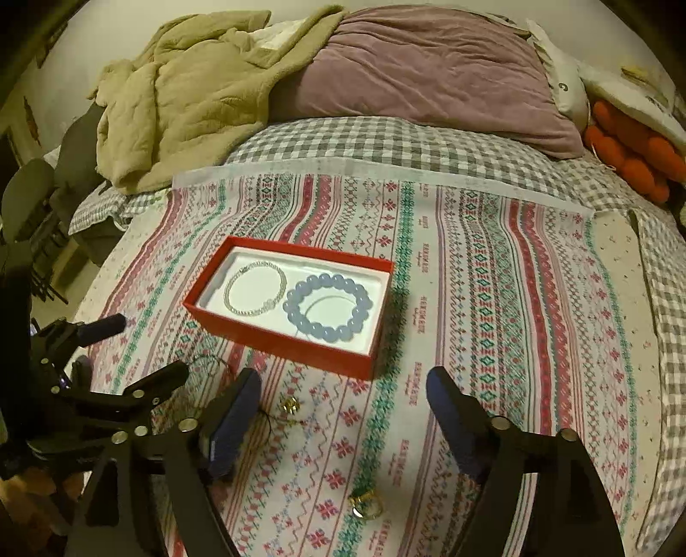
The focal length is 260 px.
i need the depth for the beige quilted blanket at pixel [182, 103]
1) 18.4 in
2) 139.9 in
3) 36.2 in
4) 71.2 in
1
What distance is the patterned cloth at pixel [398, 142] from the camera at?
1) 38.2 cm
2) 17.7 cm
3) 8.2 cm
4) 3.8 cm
1
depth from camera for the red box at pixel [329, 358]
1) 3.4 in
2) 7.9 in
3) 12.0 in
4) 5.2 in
2
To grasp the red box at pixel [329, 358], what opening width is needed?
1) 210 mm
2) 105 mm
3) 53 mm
2
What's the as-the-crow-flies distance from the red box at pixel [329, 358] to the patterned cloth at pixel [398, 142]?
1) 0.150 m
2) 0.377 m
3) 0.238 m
2
